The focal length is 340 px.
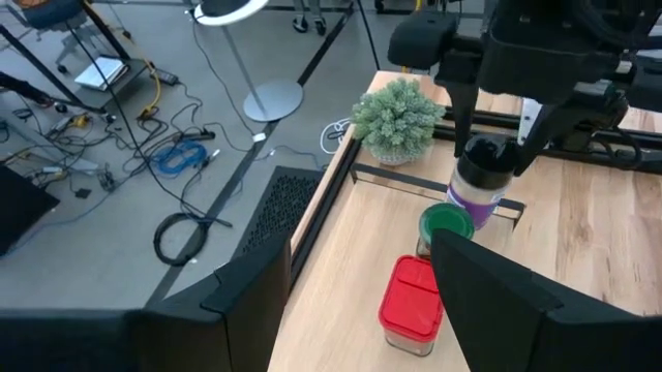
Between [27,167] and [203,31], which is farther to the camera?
[203,31]

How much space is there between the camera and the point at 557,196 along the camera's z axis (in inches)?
21.38

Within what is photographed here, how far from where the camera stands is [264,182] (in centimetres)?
177.7

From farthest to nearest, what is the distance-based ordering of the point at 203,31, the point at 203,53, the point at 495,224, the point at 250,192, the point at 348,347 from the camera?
the point at 203,31 > the point at 203,53 > the point at 250,192 > the point at 495,224 > the point at 348,347

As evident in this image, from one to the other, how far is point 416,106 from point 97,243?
187.7 cm

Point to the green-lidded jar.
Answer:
[446, 224]

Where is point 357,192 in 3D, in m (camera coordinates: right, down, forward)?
(0.031, 0.005, 0.440)

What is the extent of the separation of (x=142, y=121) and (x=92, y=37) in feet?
4.104

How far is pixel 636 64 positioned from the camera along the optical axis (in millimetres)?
194

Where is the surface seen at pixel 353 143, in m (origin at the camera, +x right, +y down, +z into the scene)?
(0.039, -0.092, 0.670)

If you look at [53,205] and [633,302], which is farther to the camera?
[53,205]

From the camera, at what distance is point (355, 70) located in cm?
219.1

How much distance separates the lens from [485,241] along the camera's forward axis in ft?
1.219

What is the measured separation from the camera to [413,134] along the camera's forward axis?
542 mm

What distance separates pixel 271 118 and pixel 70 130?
59.93 inches

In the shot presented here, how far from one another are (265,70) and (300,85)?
0.350 meters

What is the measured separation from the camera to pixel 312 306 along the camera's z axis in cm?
36.6

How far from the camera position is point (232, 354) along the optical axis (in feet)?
0.202

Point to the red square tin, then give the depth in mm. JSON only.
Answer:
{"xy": [412, 303], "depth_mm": 271}
